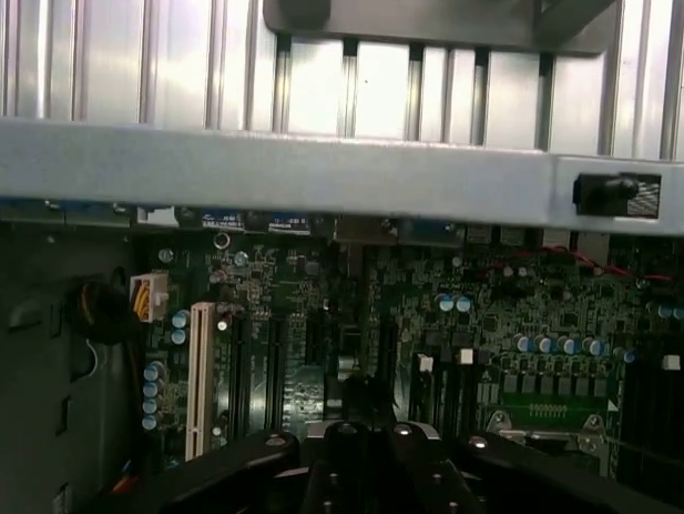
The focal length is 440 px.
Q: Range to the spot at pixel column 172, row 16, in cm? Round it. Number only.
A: 25
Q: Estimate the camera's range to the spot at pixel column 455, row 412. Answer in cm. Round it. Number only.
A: 24
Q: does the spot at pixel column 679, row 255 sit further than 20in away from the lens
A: No.
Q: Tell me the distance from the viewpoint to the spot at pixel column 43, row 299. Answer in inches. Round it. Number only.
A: 7
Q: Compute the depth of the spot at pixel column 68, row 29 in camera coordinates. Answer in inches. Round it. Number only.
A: 10
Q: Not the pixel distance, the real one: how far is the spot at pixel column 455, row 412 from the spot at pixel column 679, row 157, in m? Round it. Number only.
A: 0.21
